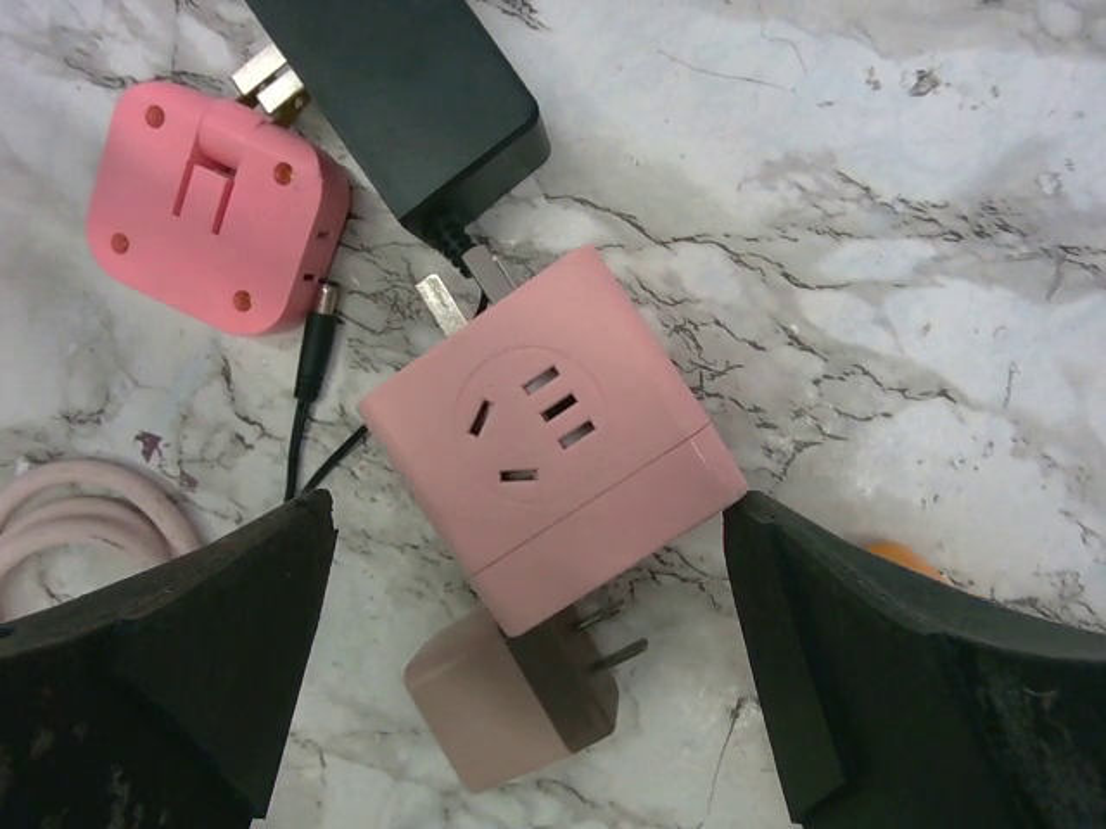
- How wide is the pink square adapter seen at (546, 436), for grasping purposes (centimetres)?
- 5.7 centimeters
